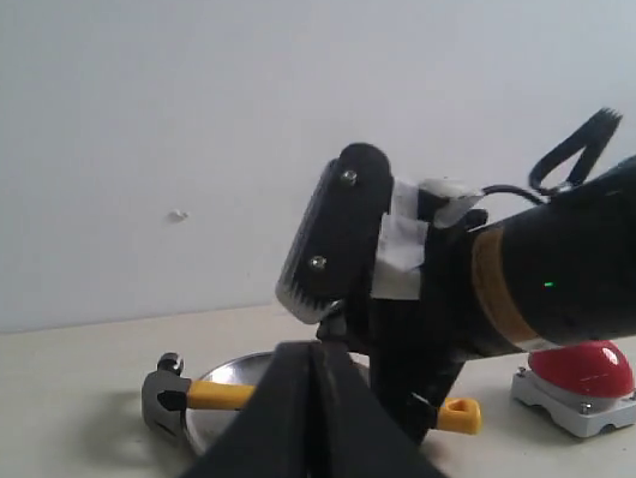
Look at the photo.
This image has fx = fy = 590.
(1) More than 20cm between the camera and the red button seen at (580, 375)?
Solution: Yes
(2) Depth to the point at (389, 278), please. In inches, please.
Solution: 10.7in
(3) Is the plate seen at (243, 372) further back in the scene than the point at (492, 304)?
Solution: Yes
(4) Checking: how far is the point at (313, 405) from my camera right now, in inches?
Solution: 3.9in
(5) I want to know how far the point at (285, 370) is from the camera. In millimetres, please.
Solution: 101mm
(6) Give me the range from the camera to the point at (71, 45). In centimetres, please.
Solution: 56.8cm
